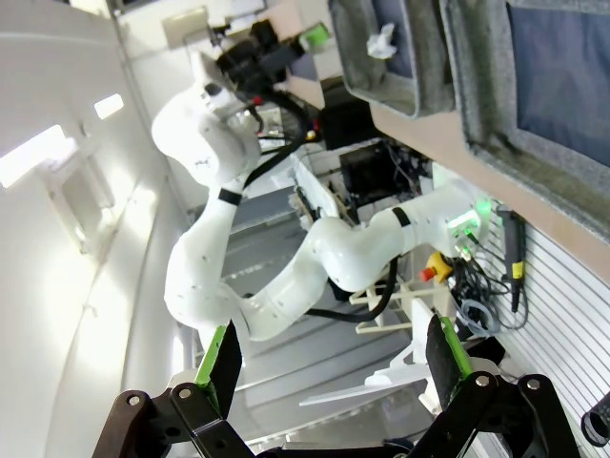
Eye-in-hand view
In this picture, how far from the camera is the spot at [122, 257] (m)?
about 2.807 m
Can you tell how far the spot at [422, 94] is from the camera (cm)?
about 44.7 cm
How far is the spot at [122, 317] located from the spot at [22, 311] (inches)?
about 42.4 in
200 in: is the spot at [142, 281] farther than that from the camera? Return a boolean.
false
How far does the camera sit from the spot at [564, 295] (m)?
about 0.540 m
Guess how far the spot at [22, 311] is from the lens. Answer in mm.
about 1392 mm
